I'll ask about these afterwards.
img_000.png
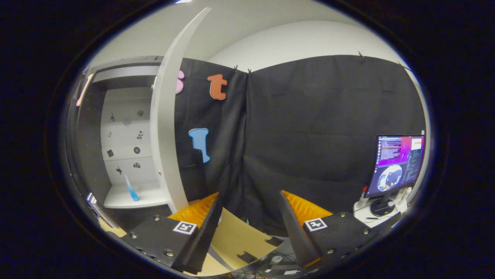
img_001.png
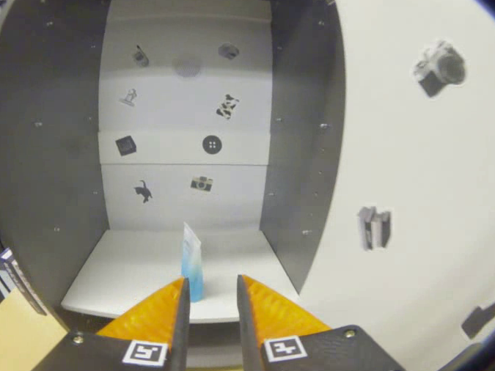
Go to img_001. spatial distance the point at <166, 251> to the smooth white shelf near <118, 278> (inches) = 4.4
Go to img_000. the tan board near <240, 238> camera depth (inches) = 19.2
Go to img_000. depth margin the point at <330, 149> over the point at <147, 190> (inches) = 12.3
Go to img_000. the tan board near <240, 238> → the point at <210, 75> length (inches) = 53.9
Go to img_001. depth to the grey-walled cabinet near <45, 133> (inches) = 8.5
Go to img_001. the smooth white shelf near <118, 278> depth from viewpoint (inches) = 12.0
